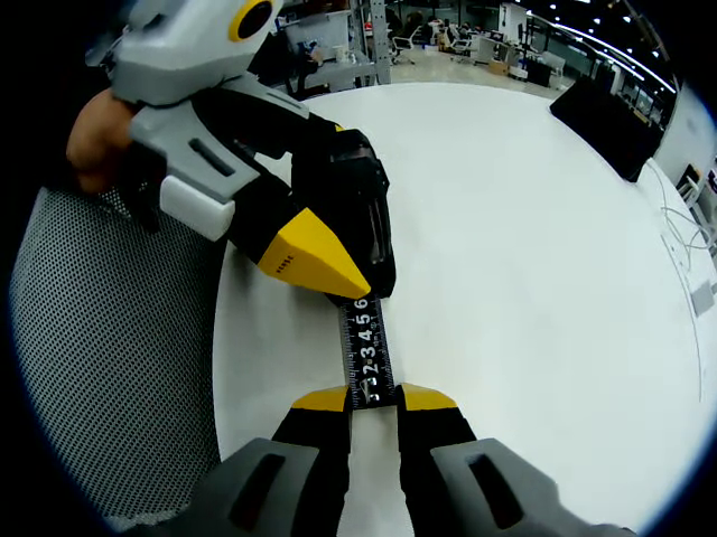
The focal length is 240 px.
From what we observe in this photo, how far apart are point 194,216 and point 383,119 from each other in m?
0.288

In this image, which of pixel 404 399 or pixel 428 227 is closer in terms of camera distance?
pixel 404 399

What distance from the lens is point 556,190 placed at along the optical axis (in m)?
0.183

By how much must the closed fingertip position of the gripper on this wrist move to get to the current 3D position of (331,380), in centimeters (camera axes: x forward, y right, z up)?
(0.4, -2.6, -0.1)

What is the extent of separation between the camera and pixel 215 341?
148 mm

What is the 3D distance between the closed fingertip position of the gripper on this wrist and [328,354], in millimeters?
33

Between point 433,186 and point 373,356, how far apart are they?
153mm

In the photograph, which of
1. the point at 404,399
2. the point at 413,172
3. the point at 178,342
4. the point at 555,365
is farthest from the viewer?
the point at 413,172

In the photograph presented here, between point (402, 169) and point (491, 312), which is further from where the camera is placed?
point (402, 169)

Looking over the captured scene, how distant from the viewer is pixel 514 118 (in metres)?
0.266

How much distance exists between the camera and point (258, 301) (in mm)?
160

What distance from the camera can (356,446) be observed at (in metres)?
0.109

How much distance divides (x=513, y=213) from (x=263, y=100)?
0.665ft

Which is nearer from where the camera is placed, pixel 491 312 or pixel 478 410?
pixel 478 410

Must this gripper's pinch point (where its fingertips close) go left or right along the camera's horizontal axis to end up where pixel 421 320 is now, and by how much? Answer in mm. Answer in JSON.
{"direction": "right", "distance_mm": 29}

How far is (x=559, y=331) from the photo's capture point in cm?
12.2

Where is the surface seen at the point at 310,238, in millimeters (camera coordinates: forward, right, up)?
(92, -22, 14)

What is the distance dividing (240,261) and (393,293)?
0.130m

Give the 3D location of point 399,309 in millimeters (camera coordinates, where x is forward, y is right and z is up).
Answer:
(146, 20, -21)

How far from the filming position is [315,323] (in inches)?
5.83

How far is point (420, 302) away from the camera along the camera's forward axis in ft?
0.481

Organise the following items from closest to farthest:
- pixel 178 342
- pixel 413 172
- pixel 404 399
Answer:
1. pixel 404 399
2. pixel 178 342
3. pixel 413 172

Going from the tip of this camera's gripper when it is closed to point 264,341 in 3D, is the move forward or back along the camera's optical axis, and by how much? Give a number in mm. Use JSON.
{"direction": "forward", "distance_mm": 20}

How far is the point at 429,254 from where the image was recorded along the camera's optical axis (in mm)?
162

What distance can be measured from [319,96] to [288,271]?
0.432 m

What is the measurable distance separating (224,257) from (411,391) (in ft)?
0.604

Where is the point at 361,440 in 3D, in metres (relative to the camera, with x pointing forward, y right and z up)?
(0.111, -0.004, -0.093)
